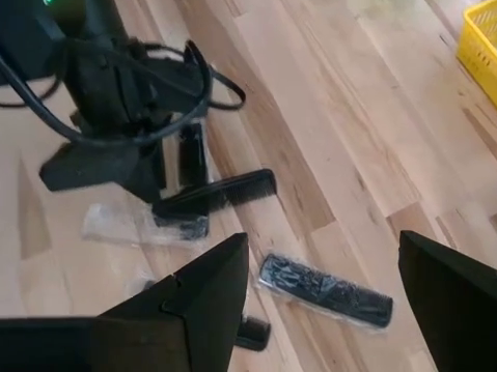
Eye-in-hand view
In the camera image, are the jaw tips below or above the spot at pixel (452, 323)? above
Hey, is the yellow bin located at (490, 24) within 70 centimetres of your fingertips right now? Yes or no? yes
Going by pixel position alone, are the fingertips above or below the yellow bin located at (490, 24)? below
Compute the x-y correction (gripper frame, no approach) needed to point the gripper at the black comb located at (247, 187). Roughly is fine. left: 6 centimetres, down: 7 centimetres
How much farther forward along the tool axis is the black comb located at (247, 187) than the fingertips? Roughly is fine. about 23 centimetres
